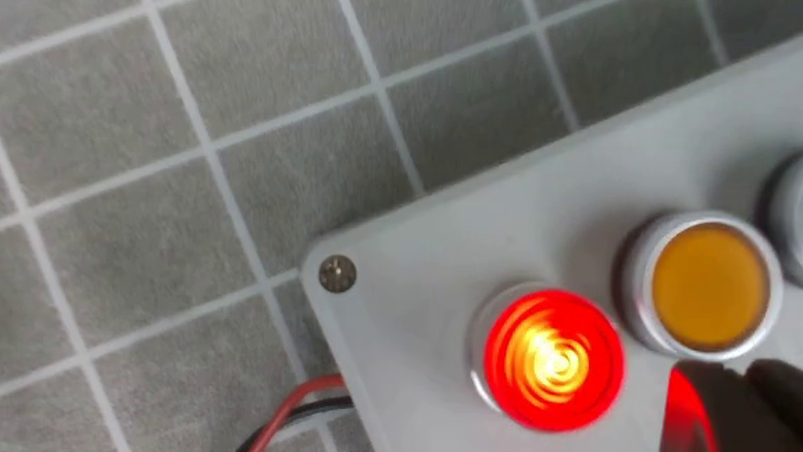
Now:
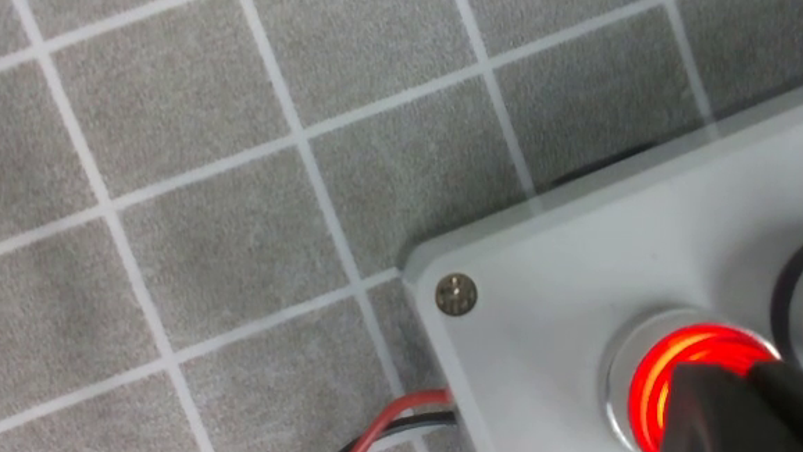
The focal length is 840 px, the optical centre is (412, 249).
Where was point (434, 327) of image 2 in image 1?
[319, 306]
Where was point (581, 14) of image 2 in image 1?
[462, 41]
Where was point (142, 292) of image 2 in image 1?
[58, 293]
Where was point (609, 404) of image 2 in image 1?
[473, 368]
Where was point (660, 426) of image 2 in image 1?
[511, 380]
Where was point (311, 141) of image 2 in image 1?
[219, 152]
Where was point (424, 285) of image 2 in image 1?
[309, 267]
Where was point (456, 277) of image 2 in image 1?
[337, 258]
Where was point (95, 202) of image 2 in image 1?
[14, 210]
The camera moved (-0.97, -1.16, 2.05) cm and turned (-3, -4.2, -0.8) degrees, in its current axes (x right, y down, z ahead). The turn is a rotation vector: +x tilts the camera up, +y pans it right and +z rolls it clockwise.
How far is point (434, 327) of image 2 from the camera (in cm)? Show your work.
Match in image 1: (319, 306)
Lens distortion: small
Corrected for the turn = (319, 306) rotated by (3, 4.2, 0.8) degrees = (381, 261)
Disparity in y = 261 − 327 = -66 px
Pixels from centre = 261 − 249 = 12 px
Depth = (focal length × move down − pixels from centre × move ahead) ÷ disparity = (840 × (-1.16) − 12 × 2.05) ÷ (-66) = (-974.4 − 24.6) ÷ (-66) = -999 ÷ (-66) = 15.1 cm
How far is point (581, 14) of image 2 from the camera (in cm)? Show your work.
Match in image 1: (462, 41)
Lens distortion: small
Corrected for the turn = (462, 41) rotated by (3, 4.2, 0.8) degrees = (529, -7)
Disparity in x = 529 − 581 = -52 px
Pixels from centre = 529 − 412 = 117 px
Depth = (focal length × move right − pixels from centre × move ahead) ÷ disparity = (840 × (-0.97) − 117 × 2.05) ÷ (-52) = (-814.8 − 239.85) ÷ (-52) = -1054.65 ÷ (-52) = 20.3 cm
